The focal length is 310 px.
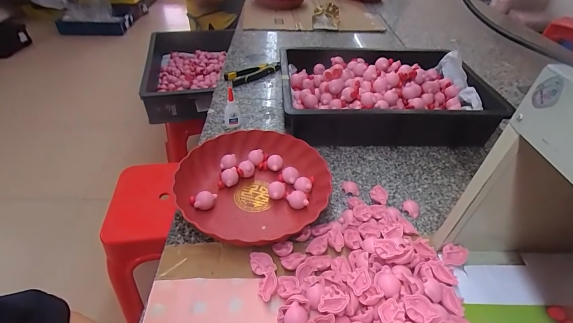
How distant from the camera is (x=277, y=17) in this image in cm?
113.9

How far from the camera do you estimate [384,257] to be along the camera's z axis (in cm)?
39.3

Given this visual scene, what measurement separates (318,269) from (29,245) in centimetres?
172.4

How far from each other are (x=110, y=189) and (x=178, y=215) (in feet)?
3.609

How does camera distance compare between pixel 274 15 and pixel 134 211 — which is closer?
pixel 134 211

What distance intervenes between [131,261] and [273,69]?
0.613m

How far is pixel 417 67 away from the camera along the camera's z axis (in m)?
0.680

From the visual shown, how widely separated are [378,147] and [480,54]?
2.110 feet

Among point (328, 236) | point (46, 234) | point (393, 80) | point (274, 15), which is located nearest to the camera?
point (328, 236)

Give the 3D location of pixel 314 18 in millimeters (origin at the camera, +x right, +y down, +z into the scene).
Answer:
(96, -495, 1063)

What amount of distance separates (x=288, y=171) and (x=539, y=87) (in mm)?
345

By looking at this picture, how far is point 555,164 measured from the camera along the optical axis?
26.4cm

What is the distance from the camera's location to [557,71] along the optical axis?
25.8 cm

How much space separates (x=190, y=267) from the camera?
0.406 meters

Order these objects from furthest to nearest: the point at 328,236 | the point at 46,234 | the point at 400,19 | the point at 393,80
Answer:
the point at 46,234 → the point at 400,19 → the point at 393,80 → the point at 328,236

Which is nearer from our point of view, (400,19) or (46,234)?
(400,19)

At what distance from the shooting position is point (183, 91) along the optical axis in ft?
3.198

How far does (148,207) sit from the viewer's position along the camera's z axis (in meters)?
0.805

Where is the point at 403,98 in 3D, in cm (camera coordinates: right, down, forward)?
(23.4, -12.6, 61.3)

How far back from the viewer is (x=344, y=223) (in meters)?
0.468

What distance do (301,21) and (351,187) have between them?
0.809 meters

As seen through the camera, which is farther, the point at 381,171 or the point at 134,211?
the point at 134,211

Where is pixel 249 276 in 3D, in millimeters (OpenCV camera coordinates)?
(-48, 150, 398)
